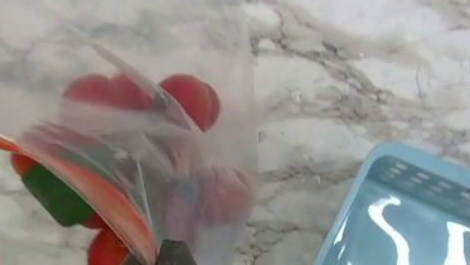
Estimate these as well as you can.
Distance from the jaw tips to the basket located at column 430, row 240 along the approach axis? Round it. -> The basket located at column 430, row 240 is 13 cm ahead.
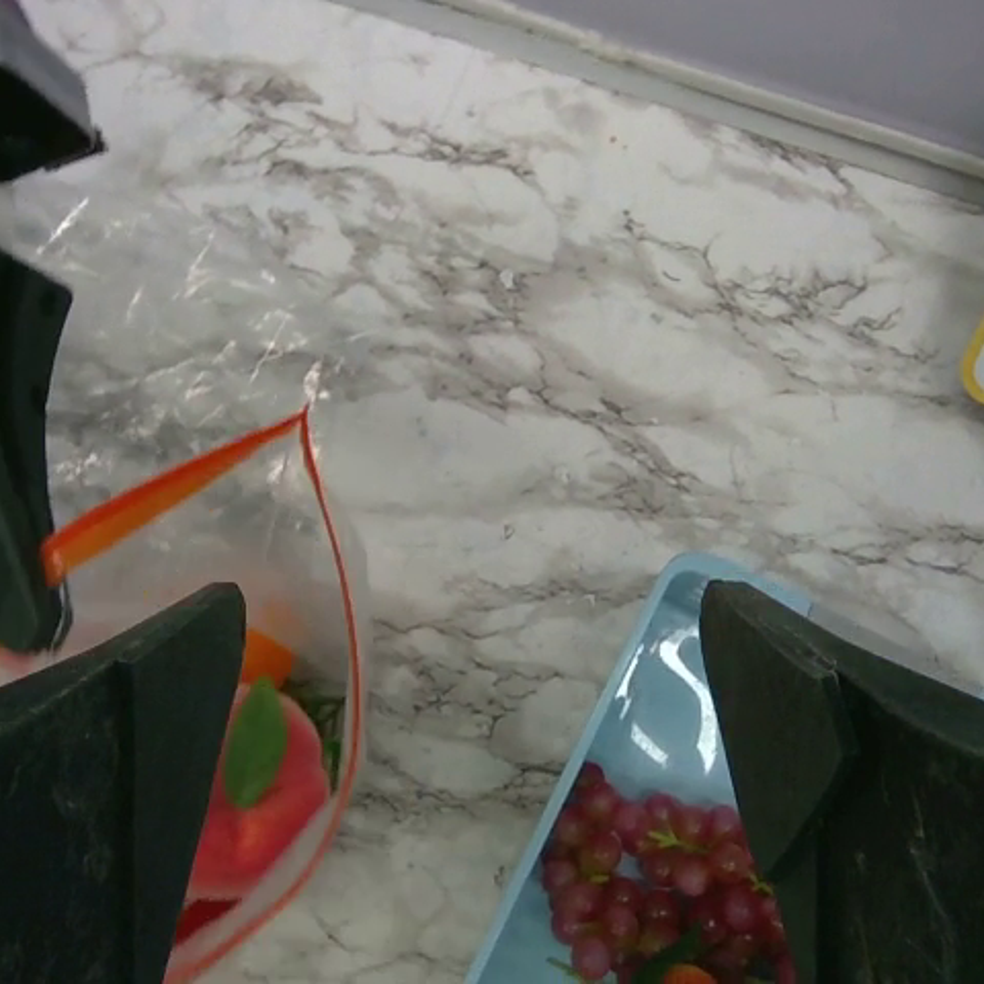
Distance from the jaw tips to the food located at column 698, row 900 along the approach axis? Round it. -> The food located at column 698, row 900 is 1 cm ahead.
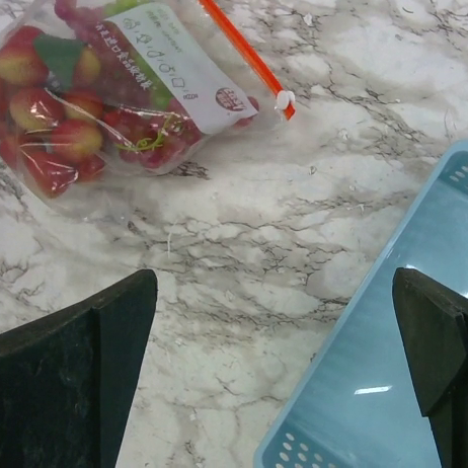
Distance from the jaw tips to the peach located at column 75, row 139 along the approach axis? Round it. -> The peach located at column 75, row 139 is 19 cm ahead.
